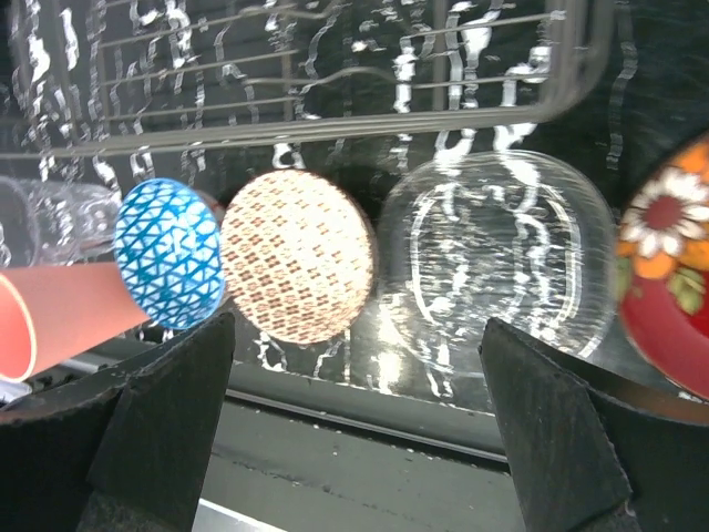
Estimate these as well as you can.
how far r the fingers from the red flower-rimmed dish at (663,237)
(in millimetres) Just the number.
198
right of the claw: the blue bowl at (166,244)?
nope
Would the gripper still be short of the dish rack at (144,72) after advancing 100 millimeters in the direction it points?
yep
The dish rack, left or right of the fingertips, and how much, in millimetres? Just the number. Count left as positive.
+189
